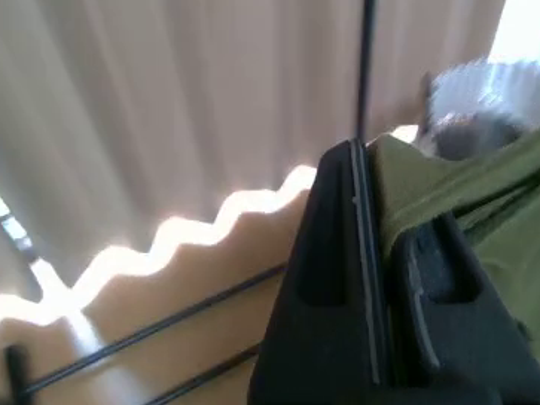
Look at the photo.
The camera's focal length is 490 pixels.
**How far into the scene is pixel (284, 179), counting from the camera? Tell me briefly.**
1.36 m.

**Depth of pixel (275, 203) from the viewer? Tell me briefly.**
Maybe 1.38 m.

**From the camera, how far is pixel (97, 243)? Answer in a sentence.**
I'd estimate 1.22 m.

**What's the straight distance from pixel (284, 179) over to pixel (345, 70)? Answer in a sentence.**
That's roughly 0.34 m.

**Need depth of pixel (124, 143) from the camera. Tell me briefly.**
Maybe 1.06 m.

